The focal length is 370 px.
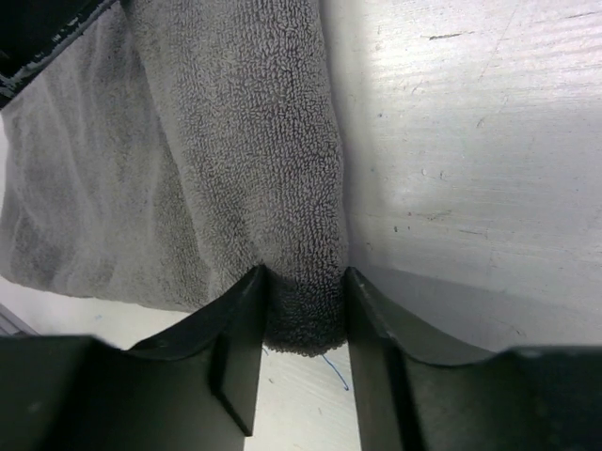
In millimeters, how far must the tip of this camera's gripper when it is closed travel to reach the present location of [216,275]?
39

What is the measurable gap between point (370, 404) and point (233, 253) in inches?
3.22

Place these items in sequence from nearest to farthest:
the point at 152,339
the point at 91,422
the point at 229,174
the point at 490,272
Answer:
1. the point at 91,422
2. the point at 152,339
3. the point at 490,272
4. the point at 229,174

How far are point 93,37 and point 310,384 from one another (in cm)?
21.9

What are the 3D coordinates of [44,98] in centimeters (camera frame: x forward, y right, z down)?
(25.4, -18.3, -9.3)

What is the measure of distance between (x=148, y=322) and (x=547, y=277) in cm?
26.2

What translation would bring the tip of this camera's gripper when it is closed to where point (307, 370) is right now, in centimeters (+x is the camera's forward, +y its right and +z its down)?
(4.0, 0.1, 5.4)

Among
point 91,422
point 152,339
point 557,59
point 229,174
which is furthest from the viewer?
point 229,174

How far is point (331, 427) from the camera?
18.8cm

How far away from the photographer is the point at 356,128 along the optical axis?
5.62 inches

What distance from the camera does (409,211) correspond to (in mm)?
138

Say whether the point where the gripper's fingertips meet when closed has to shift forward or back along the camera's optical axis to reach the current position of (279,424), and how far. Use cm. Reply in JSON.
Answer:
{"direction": "forward", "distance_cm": 6.3}

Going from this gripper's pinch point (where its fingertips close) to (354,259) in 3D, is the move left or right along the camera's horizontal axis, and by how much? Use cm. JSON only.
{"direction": "right", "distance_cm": 2.1}

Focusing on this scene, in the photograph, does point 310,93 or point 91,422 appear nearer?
point 91,422

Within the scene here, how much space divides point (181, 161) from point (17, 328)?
548 millimetres

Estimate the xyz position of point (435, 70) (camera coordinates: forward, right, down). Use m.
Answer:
(0.121, 0.042, -0.053)

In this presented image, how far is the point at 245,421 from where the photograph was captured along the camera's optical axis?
0.326ft

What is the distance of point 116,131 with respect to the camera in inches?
8.05

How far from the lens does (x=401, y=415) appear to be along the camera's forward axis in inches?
2.41

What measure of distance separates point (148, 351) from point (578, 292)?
0.393 ft

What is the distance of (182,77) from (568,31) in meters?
0.13

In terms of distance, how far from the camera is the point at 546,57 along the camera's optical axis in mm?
103

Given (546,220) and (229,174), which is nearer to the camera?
(546,220)

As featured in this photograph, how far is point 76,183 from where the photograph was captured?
24.7cm

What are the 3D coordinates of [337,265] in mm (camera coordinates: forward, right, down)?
(139, 11, 13)

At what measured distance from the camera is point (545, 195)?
111mm
